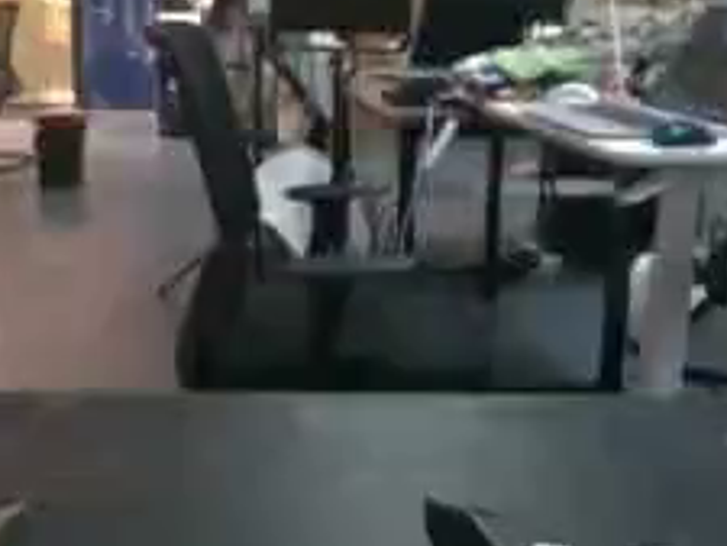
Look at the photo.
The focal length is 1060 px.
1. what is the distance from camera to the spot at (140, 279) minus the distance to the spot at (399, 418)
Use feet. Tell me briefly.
Just about 10.3 ft.
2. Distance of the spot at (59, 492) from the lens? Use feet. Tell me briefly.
About 1.9 ft from the camera.
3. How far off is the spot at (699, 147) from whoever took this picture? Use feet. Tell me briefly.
The spot at (699, 147) sits about 5.5 ft away.
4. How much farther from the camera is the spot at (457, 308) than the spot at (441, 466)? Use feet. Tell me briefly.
Looks like 4.6 ft.
